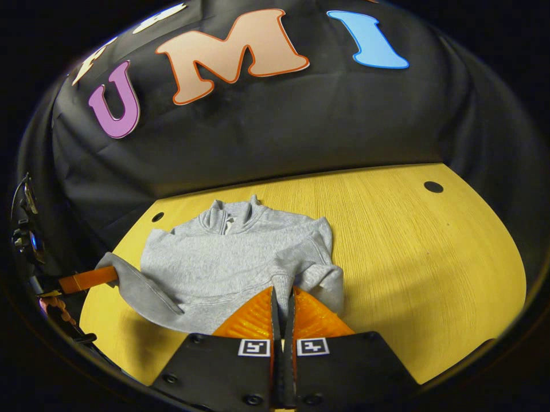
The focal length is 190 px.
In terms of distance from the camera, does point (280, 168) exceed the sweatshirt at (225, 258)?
yes
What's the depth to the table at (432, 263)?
19.8 cm
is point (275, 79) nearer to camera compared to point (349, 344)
no
